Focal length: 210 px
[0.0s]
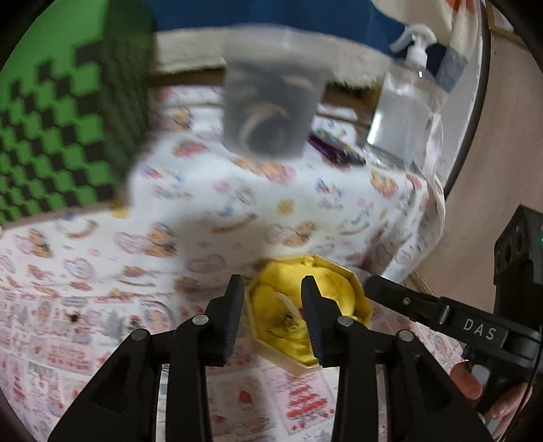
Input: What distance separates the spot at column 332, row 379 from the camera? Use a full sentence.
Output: The spot at column 332, row 379 lies at roughly 0.157 metres from the camera.
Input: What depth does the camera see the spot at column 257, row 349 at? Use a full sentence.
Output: The image puts the spot at column 257, row 349 at a depth of 0.168 metres.
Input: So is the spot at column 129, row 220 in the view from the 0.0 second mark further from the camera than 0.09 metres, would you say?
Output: yes
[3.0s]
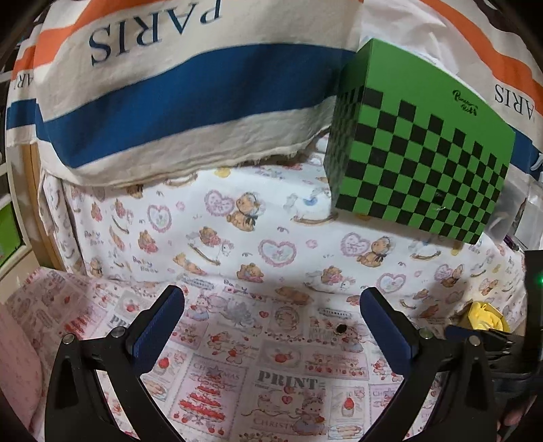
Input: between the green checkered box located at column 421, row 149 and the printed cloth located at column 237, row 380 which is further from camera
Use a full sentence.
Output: Of the pair the green checkered box located at column 421, row 149 and the printed cloth located at column 237, row 380, the one farther out is the printed cloth.
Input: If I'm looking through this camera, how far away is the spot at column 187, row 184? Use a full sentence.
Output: The scene depth at the spot at column 187, row 184 is 0.184 metres.
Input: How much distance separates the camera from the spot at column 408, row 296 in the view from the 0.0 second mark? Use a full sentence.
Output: The camera is separated from the spot at column 408, row 296 in the view from the 0.0 second mark by 0.112 metres.
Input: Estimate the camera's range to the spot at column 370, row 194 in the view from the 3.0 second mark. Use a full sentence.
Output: Seen from the camera, the spot at column 370, row 194 in the view from the 3.0 second mark lies at a depth of 0.139 metres.
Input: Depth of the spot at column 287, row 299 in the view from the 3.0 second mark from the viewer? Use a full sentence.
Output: The spot at column 287, row 299 in the view from the 3.0 second mark appears at a camera distance of 0.238 metres.
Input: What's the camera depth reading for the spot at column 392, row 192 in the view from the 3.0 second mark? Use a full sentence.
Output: The spot at column 392, row 192 in the view from the 3.0 second mark appears at a camera distance of 0.134 metres.
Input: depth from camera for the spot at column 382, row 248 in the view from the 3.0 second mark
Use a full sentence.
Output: The spot at column 382, row 248 in the view from the 3.0 second mark is at a depth of 0.180 metres.
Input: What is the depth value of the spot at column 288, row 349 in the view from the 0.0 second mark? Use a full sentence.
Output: The depth of the spot at column 288, row 349 in the view from the 0.0 second mark is 0.151 metres.
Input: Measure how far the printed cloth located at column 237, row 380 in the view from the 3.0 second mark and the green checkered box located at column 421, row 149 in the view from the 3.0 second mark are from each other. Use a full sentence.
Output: The distance separating the printed cloth located at column 237, row 380 in the view from the 3.0 second mark and the green checkered box located at column 421, row 149 in the view from the 3.0 second mark is roughly 0.235 metres.
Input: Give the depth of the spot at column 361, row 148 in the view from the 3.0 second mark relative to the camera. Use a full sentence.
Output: The spot at column 361, row 148 in the view from the 3.0 second mark is at a depth of 0.123 metres.
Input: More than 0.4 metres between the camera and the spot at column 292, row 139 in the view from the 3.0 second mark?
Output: no
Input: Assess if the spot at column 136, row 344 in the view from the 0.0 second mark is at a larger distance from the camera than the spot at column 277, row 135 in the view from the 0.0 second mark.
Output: no
